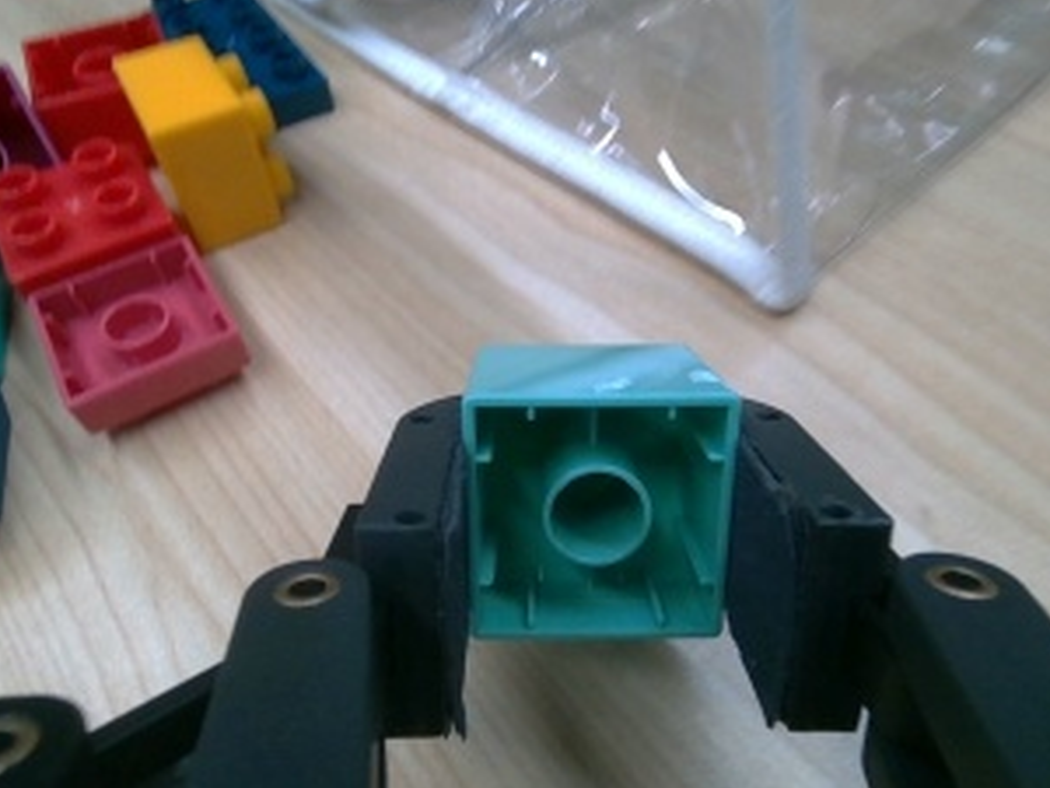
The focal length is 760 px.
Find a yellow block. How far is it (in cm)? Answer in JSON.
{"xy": [201, 110], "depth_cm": 15.1}
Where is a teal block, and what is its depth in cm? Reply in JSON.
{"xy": [596, 425], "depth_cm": 8.6}
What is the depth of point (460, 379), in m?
0.151
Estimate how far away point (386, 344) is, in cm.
15.6
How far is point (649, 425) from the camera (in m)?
0.089
